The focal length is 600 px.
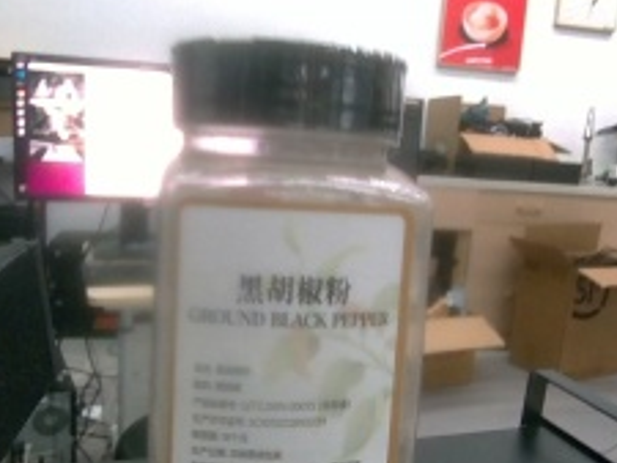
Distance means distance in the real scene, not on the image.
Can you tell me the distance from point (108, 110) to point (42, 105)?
0.157m

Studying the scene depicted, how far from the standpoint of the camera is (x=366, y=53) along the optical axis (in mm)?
141

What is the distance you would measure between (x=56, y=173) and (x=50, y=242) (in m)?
1.214

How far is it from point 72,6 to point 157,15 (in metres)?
0.382

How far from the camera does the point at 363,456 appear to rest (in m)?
0.144

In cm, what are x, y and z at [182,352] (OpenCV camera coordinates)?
(-2.9, 2.8, 13.5)

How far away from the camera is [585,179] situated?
3.401m

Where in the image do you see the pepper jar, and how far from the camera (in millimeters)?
[292,324], 136 millimeters

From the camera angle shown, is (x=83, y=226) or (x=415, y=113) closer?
(x=415, y=113)

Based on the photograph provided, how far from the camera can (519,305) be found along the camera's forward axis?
2.732 meters

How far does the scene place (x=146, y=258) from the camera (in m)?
1.494

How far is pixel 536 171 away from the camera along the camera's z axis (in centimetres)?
285.2

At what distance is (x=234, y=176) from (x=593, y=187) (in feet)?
10.011

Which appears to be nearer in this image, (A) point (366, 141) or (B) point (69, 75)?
(A) point (366, 141)

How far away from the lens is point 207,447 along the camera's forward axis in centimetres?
13.6

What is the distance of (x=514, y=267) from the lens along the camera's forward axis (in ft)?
9.088

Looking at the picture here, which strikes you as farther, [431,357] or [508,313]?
[508,313]

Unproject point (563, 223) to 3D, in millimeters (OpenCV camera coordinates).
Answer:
(1170, -36, 2790)
